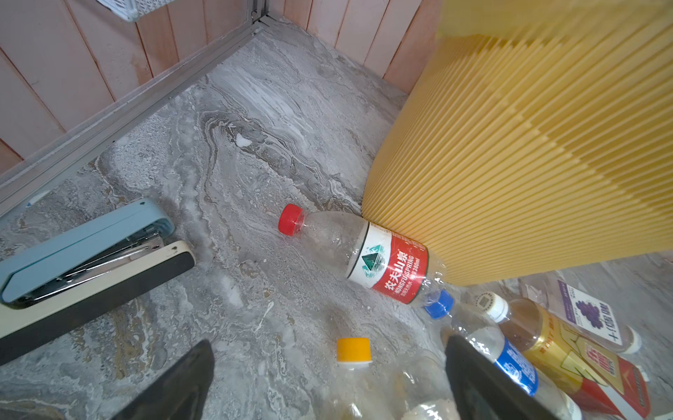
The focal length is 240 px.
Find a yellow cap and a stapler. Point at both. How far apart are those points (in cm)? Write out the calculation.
Yellow cap: at (353, 350), depth ≈ 20.1 cm
Stapler: at (94, 267), depth ≈ 18.5 cm
Difference across the image ≈ 21.6 cm
Depth difference = 20.1 - 18.5 = 1.6 cm
Straight-line distance = √(difference across the image² + depth difference²) = √(21.6² + 1.6²) = 21.7 cm
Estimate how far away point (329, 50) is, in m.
0.464
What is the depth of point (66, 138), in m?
0.287
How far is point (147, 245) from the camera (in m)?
0.204
